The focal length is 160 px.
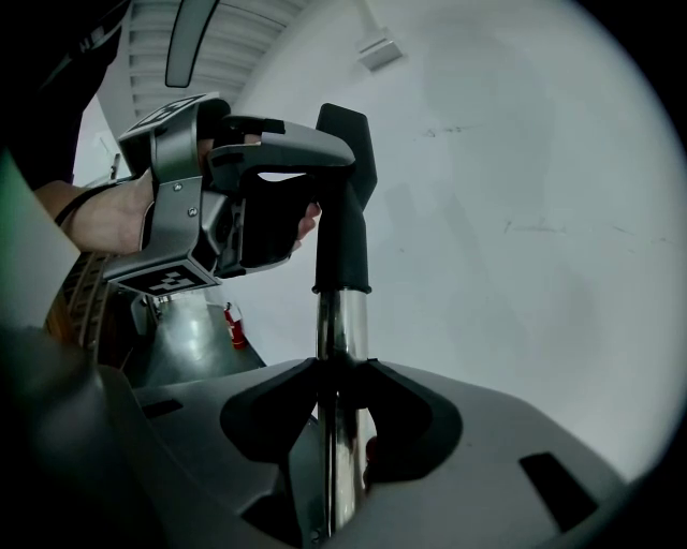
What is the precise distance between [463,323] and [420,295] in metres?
0.083

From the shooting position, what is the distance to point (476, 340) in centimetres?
19.9

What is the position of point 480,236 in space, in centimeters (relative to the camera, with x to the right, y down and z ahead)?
(19.0, -5.4, 18.1)

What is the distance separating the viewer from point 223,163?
79 mm

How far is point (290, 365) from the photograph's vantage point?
8.9 cm

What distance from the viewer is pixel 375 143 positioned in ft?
0.835

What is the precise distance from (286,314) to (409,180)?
1.866ft

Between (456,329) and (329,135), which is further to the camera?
(456,329)

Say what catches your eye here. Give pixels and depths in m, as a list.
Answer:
- fire extinguisher [233,323]: 1.148 m

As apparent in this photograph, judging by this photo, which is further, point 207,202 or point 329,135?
point 329,135

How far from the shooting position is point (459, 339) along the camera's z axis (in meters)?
0.217

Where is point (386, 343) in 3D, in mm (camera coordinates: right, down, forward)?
(91, 143, 314)

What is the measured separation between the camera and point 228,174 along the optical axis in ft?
0.288

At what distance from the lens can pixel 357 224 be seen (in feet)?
0.386

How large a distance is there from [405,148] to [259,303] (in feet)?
2.769

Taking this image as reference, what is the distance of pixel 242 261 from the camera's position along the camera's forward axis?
0.121 metres

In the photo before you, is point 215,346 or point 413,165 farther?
point 215,346

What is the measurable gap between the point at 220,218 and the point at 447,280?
0.276 m
